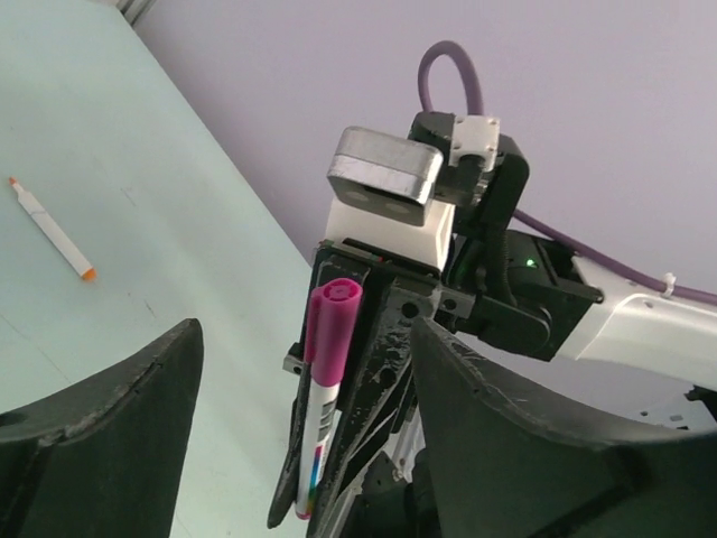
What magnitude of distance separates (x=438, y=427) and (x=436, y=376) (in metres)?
0.012

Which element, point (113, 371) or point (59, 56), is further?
point (59, 56)

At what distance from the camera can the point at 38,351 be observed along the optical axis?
1.121 ft

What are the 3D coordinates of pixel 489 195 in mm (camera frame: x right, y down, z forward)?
(72, -41, 275)

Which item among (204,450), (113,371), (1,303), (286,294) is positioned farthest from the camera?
(286,294)

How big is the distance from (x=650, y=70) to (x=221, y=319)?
594 mm

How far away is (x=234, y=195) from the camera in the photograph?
68.2 cm

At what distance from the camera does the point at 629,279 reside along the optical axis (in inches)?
13.22

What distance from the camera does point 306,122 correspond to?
0.727 m

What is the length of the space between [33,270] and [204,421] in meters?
0.197

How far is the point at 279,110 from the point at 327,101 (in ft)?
0.258

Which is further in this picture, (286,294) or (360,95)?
(360,95)

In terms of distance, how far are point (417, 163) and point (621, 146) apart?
1.858ft

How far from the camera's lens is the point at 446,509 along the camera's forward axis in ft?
0.367

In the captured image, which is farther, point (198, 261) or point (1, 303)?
point (198, 261)

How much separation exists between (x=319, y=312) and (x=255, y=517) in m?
0.355

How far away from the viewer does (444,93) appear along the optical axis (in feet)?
2.205

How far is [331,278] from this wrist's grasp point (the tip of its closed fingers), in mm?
71

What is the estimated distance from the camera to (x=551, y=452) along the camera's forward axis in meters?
0.065

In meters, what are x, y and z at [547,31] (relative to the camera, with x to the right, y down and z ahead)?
(0.235, -0.298, 0.625)

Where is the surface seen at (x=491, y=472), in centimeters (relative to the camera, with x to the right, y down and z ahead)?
(2.3, 3.5, 8.5)

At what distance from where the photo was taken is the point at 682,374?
336mm

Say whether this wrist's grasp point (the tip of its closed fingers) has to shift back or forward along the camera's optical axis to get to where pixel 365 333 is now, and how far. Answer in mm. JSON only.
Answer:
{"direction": "forward", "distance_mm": 78}

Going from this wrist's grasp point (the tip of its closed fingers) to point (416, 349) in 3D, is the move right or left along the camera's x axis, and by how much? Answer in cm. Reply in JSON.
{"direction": "right", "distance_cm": 3.2}

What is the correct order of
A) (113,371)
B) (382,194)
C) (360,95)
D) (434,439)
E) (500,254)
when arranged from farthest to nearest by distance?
(360,95) > (500,254) > (382,194) > (434,439) > (113,371)

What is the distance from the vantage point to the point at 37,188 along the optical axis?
416mm

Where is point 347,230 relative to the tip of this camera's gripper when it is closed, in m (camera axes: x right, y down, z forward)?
(0.011, -0.036, 0.082)
